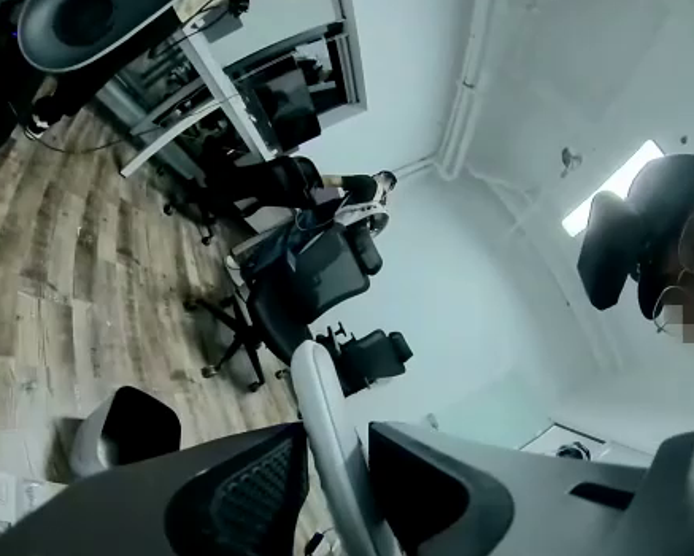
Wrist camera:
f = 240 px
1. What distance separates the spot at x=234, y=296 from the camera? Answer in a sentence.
The spot at x=234, y=296 sits 1.579 m from the camera.
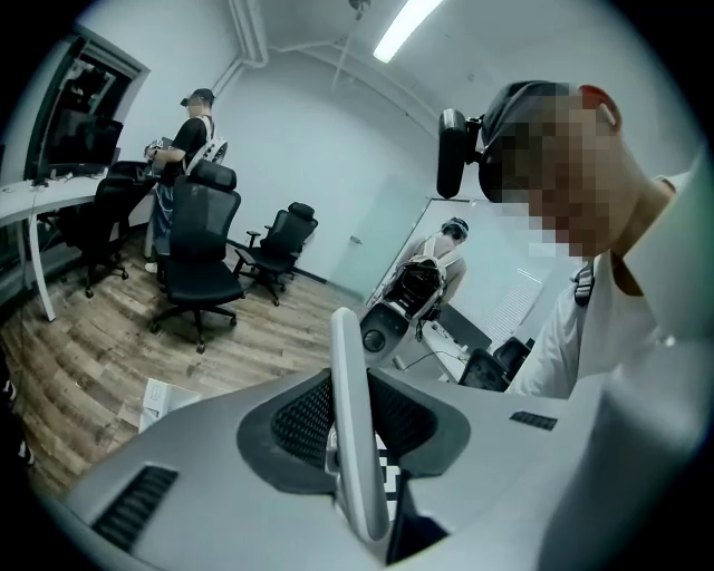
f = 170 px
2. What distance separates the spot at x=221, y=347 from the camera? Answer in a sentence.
The spot at x=221, y=347 sits 1.027 m from the camera.
